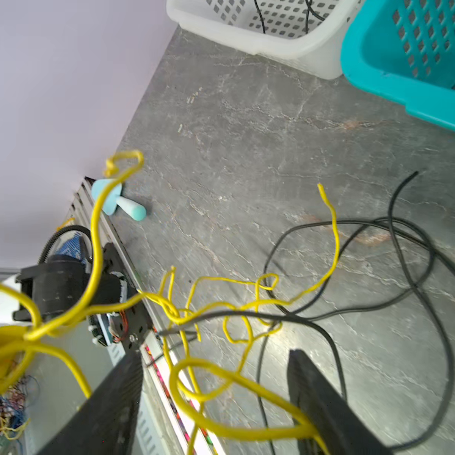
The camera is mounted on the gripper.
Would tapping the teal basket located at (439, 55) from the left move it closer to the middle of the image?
no

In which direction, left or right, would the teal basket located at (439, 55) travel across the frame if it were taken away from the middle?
right

